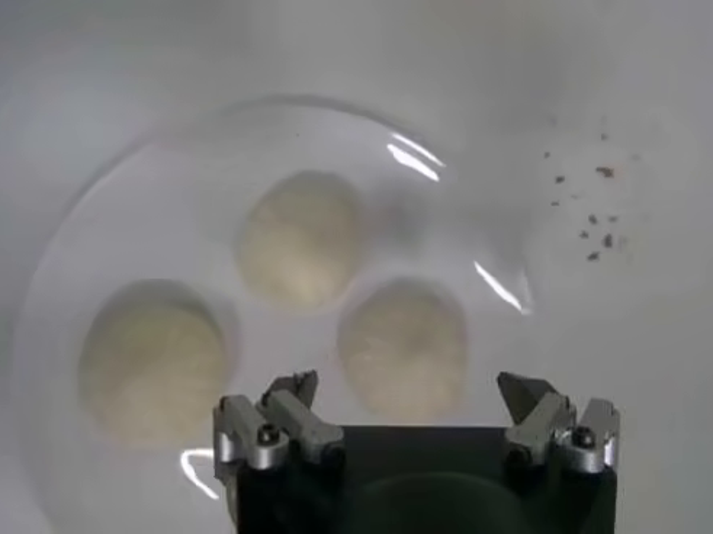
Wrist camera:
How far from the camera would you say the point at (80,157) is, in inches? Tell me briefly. Around 12.8 in.
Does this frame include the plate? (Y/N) Y.
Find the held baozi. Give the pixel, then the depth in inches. No held baozi in view, so I can't say.
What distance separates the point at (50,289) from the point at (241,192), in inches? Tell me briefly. That's roughly 4.9 in.
